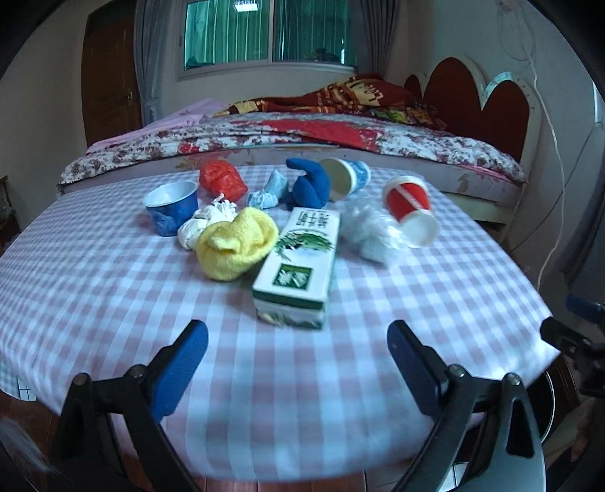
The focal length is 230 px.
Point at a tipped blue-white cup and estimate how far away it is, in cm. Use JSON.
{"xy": [346, 178], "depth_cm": 31.7}
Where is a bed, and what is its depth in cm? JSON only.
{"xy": [303, 129], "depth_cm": 54.7}
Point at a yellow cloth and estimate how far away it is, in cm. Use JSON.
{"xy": [236, 242], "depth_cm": 17.7}
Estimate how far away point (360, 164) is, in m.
0.350
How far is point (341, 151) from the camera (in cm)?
54.9
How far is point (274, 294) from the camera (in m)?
0.158
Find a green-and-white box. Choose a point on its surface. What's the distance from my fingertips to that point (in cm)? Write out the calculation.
Where the fingertips would meet: pixel (294, 318), depth ≈ 13.1 cm
Green-and-white box: pixel (299, 265), depth ≈ 17.8 cm
Forward = object depth − fingertip depth = 17.8 − 13.1 = 4.7 cm
Right of the fingertips ≈ 0.3 cm
Down from the fingertips ≈ -2.9 cm
Straight-line distance = √(forward² + right² + down²) = √(4.7² + 0.3² + (-2.9)²) = 5.5 cm
